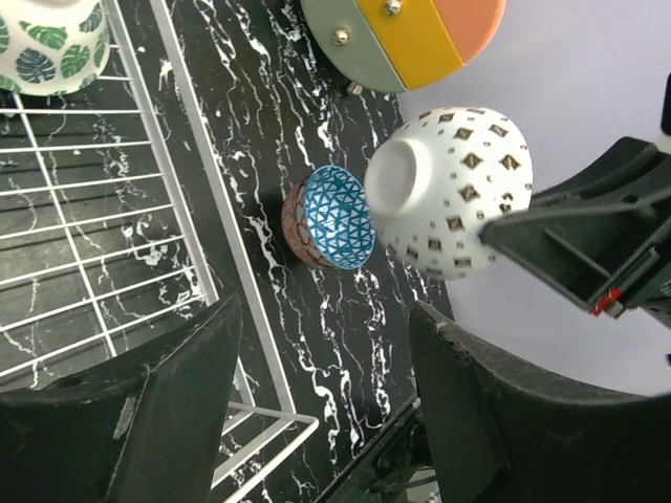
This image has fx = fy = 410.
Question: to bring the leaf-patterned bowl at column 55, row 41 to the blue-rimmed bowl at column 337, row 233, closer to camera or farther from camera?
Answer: farther

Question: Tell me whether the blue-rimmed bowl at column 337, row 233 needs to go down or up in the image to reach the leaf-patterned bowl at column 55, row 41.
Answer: up

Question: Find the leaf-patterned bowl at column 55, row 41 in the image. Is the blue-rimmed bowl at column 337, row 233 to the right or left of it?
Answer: right

